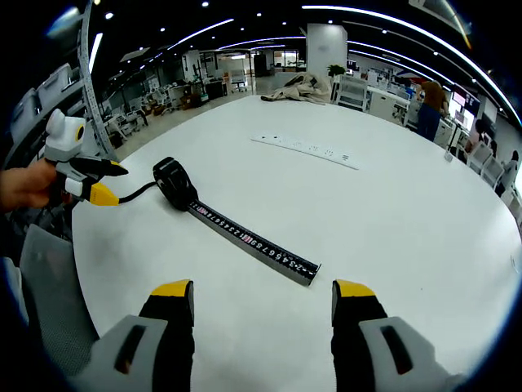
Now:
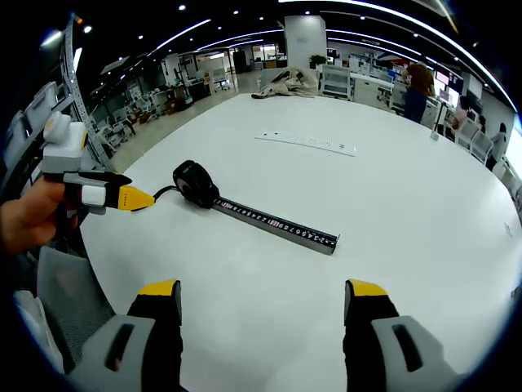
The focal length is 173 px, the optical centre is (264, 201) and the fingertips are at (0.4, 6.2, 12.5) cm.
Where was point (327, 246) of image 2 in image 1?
[304, 276]
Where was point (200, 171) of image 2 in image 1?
[177, 169]
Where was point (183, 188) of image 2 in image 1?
[161, 186]
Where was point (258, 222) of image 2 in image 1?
[230, 235]
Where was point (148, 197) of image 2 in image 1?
[113, 197]
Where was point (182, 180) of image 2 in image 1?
[159, 177]
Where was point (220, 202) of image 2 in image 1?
[196, 206]
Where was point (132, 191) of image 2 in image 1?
[101, 190]
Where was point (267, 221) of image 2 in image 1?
[239, 235]
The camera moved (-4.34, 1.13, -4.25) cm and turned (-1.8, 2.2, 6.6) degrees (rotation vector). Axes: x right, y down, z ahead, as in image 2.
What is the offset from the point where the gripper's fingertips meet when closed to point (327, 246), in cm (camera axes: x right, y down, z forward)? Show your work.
Match in image 1: (304, 276)
Lens distortion: too large to triangulate
Depth by eye ≈ 23.4 cm
Right of the camera ≈ 9.2 cm
Down from the camera ≈ 6.6 cm
From the fingertips = (right, down, depth) - fingertips = (9.2, 6.6, 23.4) - (0.4, 6.2, 12.5) = (8.8, 0.4, 10.9) cm
Between the fingers? no
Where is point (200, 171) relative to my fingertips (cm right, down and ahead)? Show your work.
Match in image 1: (177, 169)
Lens distortion: too large to triangulate
Depth by eye ≈ 29.3 cm
Right of the camera ≈ -11.6 cm
Down from the camera ≈ -5.5 cm
From the fingertips = (right, down, depth) - fingertips = (-11.6, -5.5, 29.3) - (0.4, 6.2, 12.5) = (-12.0, -11.7, 16.8) cm
Between the fingers? no
